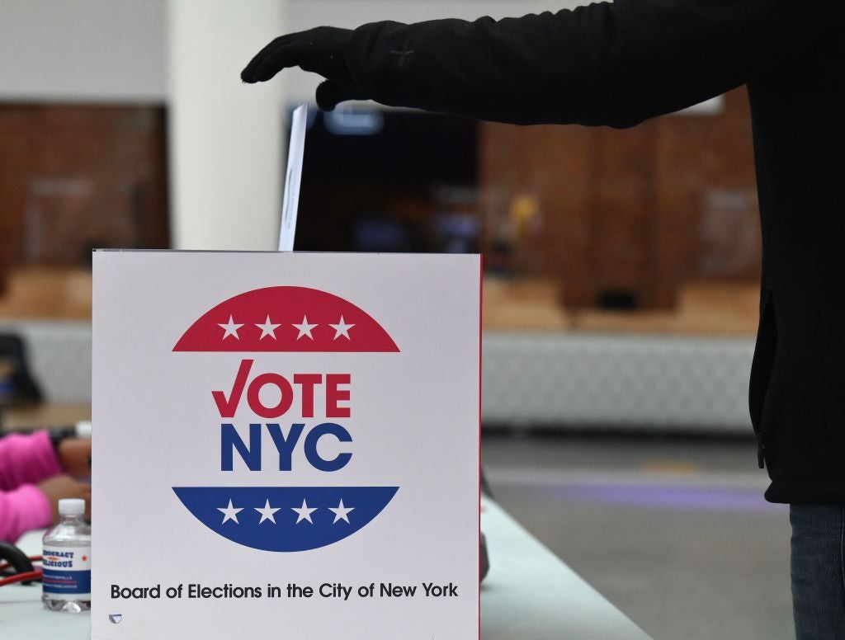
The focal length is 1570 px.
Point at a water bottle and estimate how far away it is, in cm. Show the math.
Pixel: (68, 560)
Endpoints: (65, 610), (71, 498)
Span in pixels = √((71 − 65)² + (610 − 498)²) = 112 px
Real span ≈ 14.6 cm
Distance = focal length × real span ÷ span in pixels = 1570 × 14.6 ÷ 112 = 204.7 cm
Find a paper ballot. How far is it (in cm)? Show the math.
Pixel: (292, 179)
Endpoints: (285, 250), (301, 105)
Span in pixels = √((301 − 285)² + (250 − 105)²) = 146 px
Real span ≈ 17.8 cm
Distance = focal length × real span ÷ span in pixels = 1570 × 17.8 ÷ 146 = 191.4 cm
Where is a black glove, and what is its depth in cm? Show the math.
Pixel: (310, 59)
Endpoints: (257, 52), (362, 91)
Span in pixels = √((362 − 257)² + (91 − 52)²) = 112 px
Real span ≈ 12.9 cm
Distance = focal length × real span ÷ span in pixels = 1570 × 12.9 ÷ 112 = 180.8 cm
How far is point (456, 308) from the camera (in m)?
1.813
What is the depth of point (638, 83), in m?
1.731
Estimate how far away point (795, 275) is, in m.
1.845
